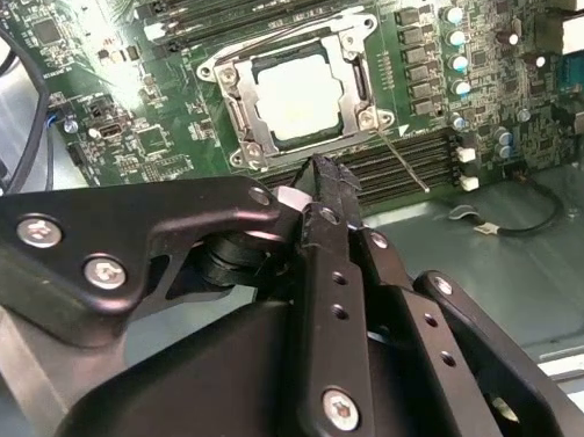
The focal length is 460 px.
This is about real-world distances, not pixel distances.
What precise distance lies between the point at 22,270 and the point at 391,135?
245 millimetres

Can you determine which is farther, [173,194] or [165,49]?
[165,49]

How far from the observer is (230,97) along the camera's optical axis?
10.28 inches

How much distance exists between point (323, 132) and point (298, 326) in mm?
209

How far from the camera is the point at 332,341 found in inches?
2.95

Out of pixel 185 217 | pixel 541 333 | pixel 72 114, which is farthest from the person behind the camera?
pixel 72 114

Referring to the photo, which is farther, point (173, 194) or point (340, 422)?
point (173, 194)

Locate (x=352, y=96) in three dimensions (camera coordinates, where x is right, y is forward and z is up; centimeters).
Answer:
(3.4, 26.2, 7.0)

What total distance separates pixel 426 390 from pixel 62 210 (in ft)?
0.221

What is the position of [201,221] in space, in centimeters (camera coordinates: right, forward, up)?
(-1.8, 9.4, -0.1)

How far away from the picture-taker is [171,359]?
67 millimetres

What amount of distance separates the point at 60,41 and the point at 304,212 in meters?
0.204

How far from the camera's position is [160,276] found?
0.093 m

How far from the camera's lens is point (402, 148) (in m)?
0.283

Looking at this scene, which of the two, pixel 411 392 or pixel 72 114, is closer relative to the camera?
pixel 411 392

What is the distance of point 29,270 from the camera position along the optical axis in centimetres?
6.4

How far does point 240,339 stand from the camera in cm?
7.6

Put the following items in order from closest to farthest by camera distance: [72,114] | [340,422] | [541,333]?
1. [340,422]
2. [541,333]
3. [72,114]

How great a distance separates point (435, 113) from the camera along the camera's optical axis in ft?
0.901

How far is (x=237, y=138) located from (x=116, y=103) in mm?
72

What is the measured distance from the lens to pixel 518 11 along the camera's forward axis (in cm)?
24.8

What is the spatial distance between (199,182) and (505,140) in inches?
9.18

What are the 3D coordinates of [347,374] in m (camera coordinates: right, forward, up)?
(0.008, 0.069, -0.024)
